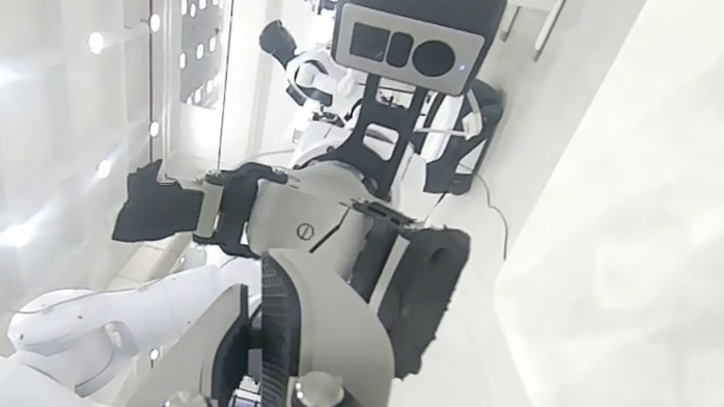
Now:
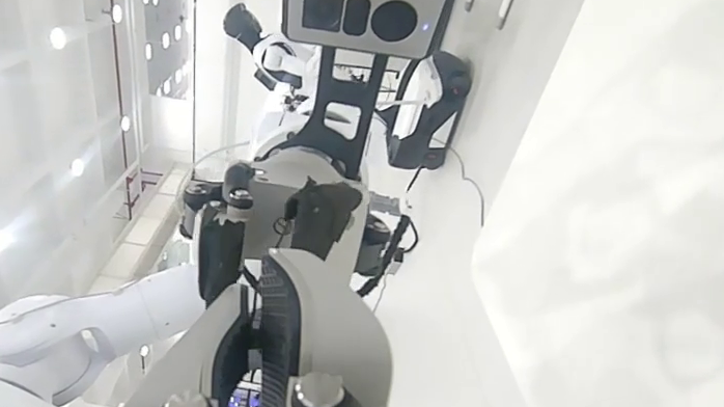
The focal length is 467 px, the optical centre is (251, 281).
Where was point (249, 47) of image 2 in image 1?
[283, 62]
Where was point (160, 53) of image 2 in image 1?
[193, 63]
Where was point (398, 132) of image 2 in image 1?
[425, 156]
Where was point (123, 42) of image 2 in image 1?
[159, 50]
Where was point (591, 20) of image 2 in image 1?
[629, 59]
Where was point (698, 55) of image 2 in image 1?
out of view
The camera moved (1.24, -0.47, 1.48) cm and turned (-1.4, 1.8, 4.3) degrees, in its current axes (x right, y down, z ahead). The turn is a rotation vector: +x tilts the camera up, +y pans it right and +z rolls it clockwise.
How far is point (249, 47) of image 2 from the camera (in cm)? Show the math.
In image 1: (283, 62)
Lens distortion: small
Without the rotation = (283, 62) rotated by (1.4, -1.8, -4.3) degrees = (251, 47)
Parallax in x = 251 - 249 = 2 px, too small to triangulate
Estimated depth ~ 288.0 cm
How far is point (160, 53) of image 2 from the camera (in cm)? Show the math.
In image 1: (193, 63)
Lens distortion: small
Without the rotation = (193, 63) rotated by (1.4, -1.8, -4.3) degrees = (160, 53)
Parallax in x = 160 - 160 = 0 px, too small to triangulate
Estimated depth ~ 778.4 cm
